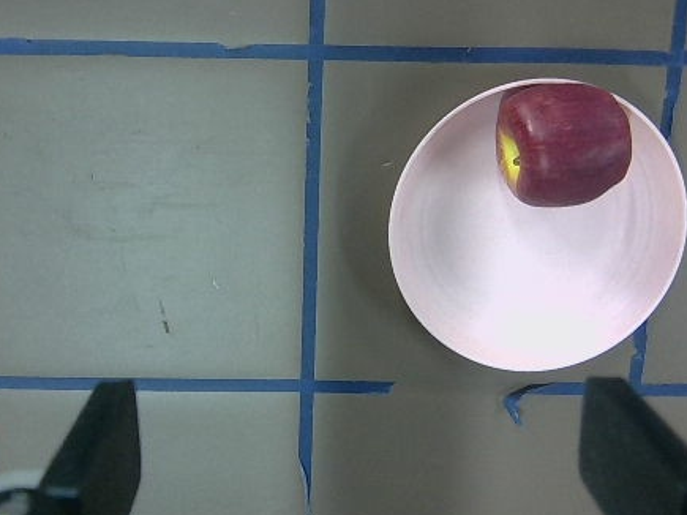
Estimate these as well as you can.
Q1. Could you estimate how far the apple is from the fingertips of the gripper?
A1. 30.5 cm.

